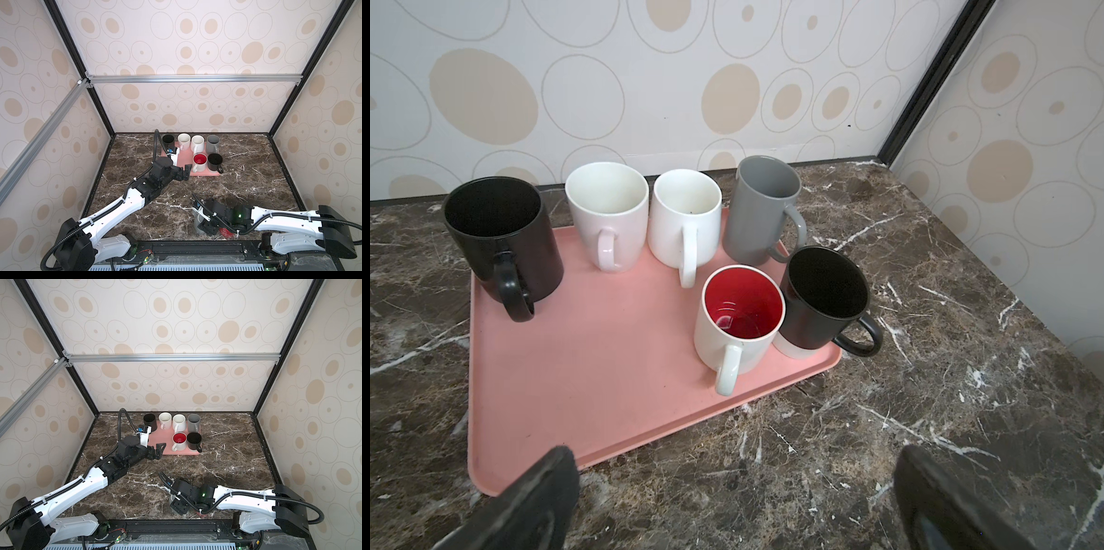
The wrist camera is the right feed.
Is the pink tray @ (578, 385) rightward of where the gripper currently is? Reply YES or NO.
NO.

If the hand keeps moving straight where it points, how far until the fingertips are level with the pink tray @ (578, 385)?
~17.8 cm.

